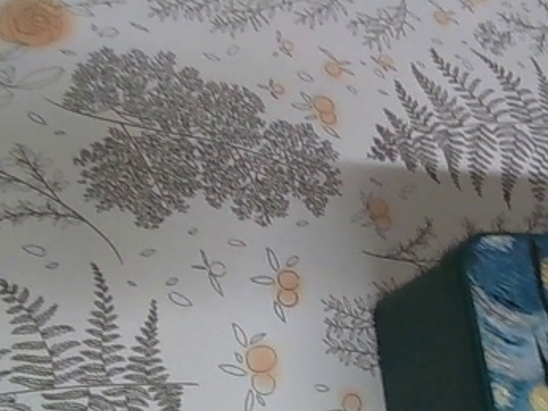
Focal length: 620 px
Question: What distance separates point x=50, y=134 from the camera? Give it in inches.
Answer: Maybe 10 inches.

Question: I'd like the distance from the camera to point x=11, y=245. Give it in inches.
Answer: Roughly 10 inches from the viewpoint.

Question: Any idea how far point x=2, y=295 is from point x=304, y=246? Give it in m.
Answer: Best guess: 0.13 meters.

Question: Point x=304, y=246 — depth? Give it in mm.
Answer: 280 millimeters.

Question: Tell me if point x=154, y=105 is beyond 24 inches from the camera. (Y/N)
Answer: N

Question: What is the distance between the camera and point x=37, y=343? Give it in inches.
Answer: It's 9 inches away.

